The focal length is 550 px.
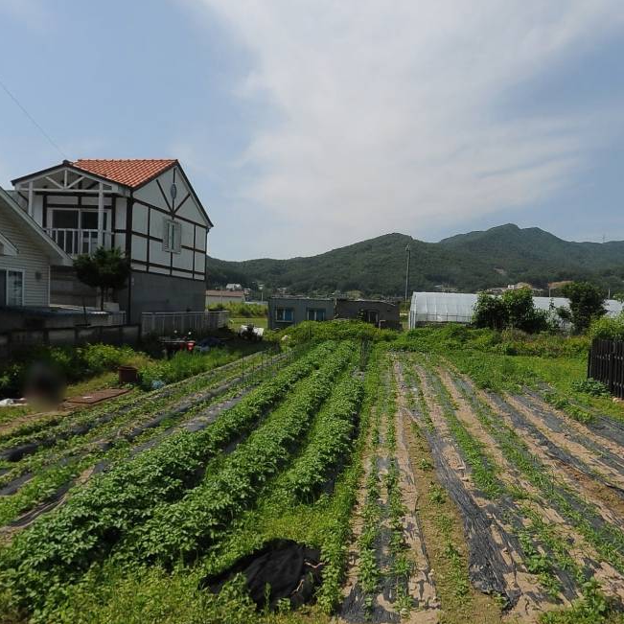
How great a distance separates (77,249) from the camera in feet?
100

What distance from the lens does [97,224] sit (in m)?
30.2

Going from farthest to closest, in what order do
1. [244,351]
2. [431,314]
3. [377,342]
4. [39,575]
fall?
[431,314]
[377,342]
[244,351]
[39,575]

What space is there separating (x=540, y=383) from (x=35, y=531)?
51.1 ft

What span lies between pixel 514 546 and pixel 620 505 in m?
2.20

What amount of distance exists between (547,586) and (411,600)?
1292 mm

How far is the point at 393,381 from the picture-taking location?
62.1 ft

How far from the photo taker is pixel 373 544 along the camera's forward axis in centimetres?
584

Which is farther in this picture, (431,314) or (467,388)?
(431,314)

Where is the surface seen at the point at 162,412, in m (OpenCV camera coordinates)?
(-3.20, 2.26, 12.55)

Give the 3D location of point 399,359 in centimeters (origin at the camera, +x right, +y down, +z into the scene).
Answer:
(434, 238, 2618)

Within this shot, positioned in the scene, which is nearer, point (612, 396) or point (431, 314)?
point (612, 396)

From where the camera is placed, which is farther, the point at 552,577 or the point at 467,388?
the point at 467,388

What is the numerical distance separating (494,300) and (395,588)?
107 ft

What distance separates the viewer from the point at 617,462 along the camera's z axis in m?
8.55

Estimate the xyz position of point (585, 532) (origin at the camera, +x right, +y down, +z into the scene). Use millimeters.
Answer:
(3153, 2543, 5937)

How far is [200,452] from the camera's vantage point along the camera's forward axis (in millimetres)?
8410

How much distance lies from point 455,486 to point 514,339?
85.1 feet

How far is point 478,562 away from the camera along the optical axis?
5348 millimetres

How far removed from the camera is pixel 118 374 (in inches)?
698

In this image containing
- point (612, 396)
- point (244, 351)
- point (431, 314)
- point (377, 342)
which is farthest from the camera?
point (431, 314)

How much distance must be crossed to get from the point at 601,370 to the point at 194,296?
90.3ft

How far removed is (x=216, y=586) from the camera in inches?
196
